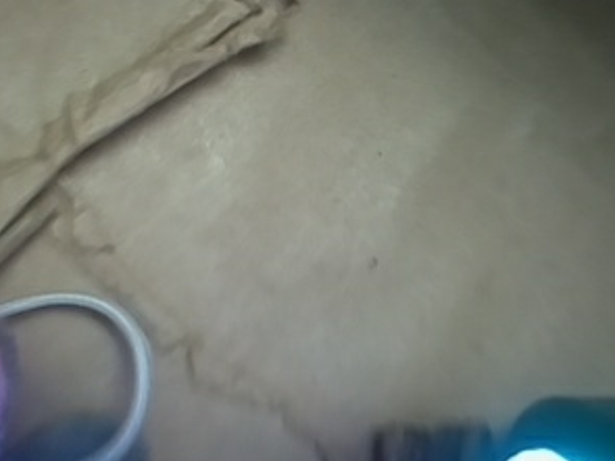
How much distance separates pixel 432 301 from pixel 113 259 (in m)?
0.04

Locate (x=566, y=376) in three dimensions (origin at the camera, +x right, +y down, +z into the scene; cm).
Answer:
(3.8, 2.1, 10.6)

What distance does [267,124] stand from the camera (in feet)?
0.31

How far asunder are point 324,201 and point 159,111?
1.00 inches

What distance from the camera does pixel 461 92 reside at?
0.344 ft

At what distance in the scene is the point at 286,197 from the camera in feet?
0.31

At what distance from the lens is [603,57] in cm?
11.1

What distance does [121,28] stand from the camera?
0.292 feet

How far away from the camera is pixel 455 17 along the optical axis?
10.6cm

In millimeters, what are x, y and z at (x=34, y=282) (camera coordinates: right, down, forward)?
(-34, 7, 82)

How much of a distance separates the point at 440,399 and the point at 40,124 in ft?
0.22

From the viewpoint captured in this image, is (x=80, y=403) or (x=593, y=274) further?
(x=593, y=274)

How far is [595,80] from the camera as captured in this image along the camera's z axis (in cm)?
11.2

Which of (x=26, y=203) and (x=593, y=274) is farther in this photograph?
(x=593, y=274)

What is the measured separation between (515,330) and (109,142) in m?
0.06

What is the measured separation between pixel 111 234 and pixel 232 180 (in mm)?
18

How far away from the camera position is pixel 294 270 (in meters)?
0.09

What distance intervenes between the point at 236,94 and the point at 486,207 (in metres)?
0.04

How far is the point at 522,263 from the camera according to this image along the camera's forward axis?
10.5 cm

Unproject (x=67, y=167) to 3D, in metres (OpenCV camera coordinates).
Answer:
(-0.030, -0.008, 0.085)
